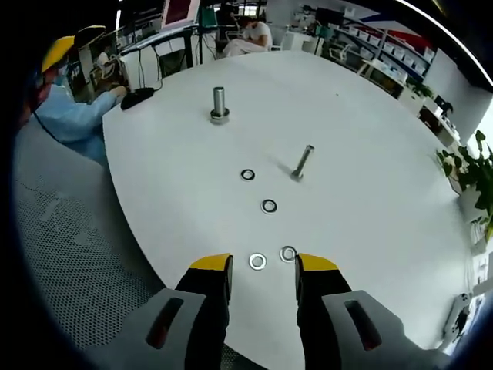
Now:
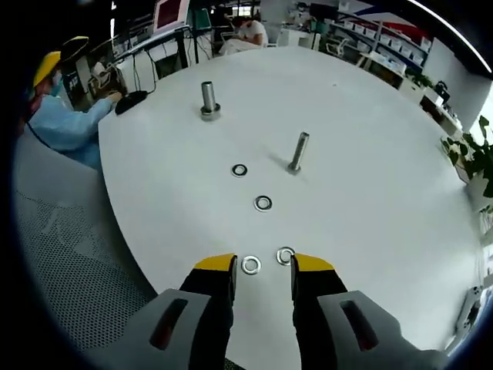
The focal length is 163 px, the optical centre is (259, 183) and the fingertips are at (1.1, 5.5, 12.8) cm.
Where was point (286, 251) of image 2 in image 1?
[289, 250]
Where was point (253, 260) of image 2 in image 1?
[259, 257]
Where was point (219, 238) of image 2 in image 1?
[225, 238]
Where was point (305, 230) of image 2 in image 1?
[306, 232]
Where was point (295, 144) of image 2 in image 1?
[300, 154]
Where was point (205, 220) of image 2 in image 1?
[214, 220]
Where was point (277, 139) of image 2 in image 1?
[281, 145]
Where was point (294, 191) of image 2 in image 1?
[298, 197]
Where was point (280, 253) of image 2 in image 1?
[283, 252]
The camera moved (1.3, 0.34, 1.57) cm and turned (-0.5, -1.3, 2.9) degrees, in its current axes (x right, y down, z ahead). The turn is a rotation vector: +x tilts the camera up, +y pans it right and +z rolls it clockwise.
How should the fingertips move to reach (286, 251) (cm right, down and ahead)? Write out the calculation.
In image 1: (289, 250)
Lens distortion: small
Without the rotation = (289, 250) rotated by (0.5, 1.3, -2.9) degrees = (296, 247)
Disparity in x = 296 − 286 = 10 px
Pixels from centre = 296 − 259 = 37 px
Depth = (focal length × move right − pixels from centre × move ahead) / disparity = (163 × 1.3 − 37 × 1.57) / 10 = (211.9 − 58.09) / 10 = 153.81 / 10 = 15.4 cm
Right of the camera ≈ 2.8 cm
Down from the camera ≈ 6.9 cm
From the fingertips = (right, down, depth) − fingertips = (2.8, 6.9, 15.4) − (1.1, 5.5, 12.8) = (1.7, 1.4, 2.6) cm
If I closed now, would that point be between the fingertips? no
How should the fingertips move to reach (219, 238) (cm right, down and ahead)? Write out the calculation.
In image 1: (225, 238)
Lens distortion: too large to triangulate
Depth ≈ 15.4 cm
Right of the camera ≈ -4.0 cm
Down from the camera ≈ 5.5 cm
From the fingertips = (right, down, depth) − fingertips = (-4.0, 5.5, 15.4) − (1.1, 5.5, 12.8) = (-5.1, 0.0, 2.6) cm
If I closed now, would that point be between the fingertips? no
